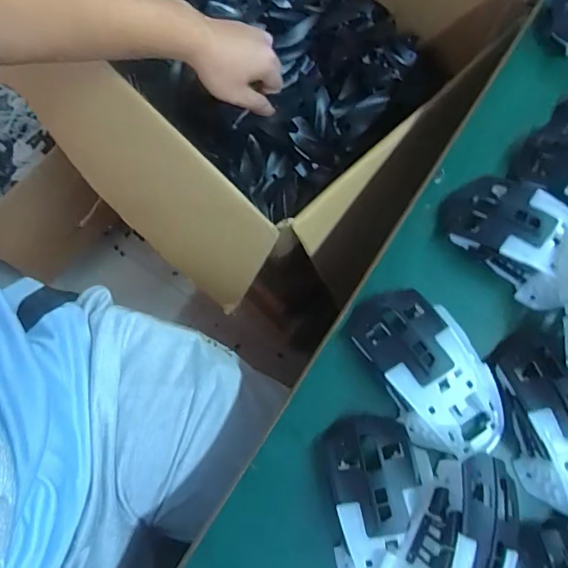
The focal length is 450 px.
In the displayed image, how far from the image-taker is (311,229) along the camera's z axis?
0.45 metres

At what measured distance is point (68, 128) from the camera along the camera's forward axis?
572mm

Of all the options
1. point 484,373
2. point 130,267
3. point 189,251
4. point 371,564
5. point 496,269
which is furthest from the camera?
point 130,267

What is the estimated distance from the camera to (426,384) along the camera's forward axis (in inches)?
10.90

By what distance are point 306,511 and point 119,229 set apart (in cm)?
88.2

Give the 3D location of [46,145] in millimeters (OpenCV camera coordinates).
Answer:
(-471, -274, 896)

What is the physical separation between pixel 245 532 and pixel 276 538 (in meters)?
0.02

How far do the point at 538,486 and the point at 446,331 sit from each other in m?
0.11

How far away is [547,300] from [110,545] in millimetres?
393

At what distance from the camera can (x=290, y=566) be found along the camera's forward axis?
0.30 meters

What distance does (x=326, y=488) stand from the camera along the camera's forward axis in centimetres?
30.0

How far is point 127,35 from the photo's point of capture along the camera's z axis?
40.4 cm

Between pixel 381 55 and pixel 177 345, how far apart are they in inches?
18.40

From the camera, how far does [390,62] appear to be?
0.60m

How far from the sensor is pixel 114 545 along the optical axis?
38.4 centimetres

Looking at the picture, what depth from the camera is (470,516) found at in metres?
0.24

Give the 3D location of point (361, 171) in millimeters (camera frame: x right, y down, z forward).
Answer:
(79, -115, 459)

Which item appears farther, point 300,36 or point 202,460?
point 300,36

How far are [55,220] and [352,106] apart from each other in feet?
2.46

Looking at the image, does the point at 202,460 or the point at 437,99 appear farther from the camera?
the point at 437,99

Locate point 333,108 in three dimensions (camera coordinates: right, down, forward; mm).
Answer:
(64, -229, 591)

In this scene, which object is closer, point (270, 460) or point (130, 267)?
point (270, 460)

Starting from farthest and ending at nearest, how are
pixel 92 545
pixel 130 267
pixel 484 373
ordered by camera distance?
pixel 130 267 → pixel 92 545 → pixel 484 373
